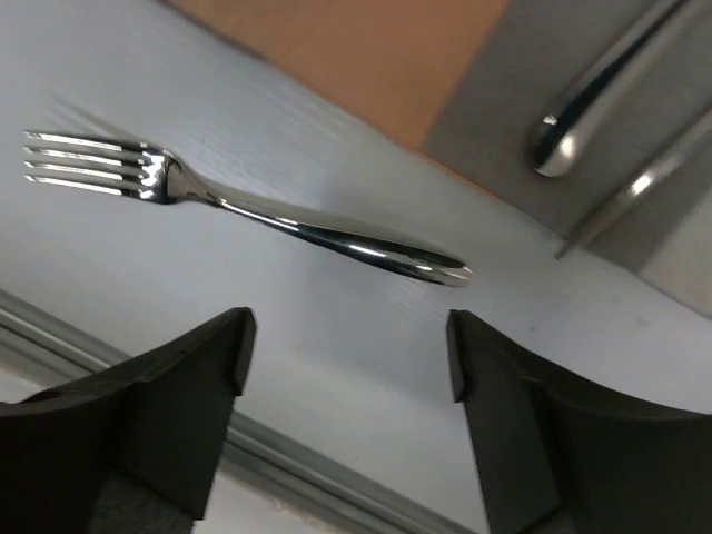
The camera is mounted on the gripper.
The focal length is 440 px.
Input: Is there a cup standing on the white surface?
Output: No, there isn't.
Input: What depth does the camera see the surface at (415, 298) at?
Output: 202 millimetres, roughly.
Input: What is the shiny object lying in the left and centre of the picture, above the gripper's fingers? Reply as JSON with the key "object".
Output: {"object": "fork"}
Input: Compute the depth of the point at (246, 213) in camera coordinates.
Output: It's roughly 193 millimetres from the lens.
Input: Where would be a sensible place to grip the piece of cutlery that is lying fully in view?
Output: Around the middle of its handle, away from the tines.
